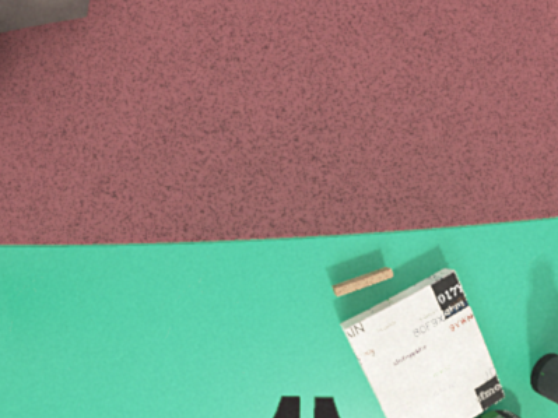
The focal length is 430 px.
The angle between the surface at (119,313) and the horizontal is 0 degrees.
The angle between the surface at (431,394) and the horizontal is 0 degrees.
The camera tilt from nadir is 4 degrees.
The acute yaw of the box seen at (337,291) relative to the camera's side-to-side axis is 18 degrees.
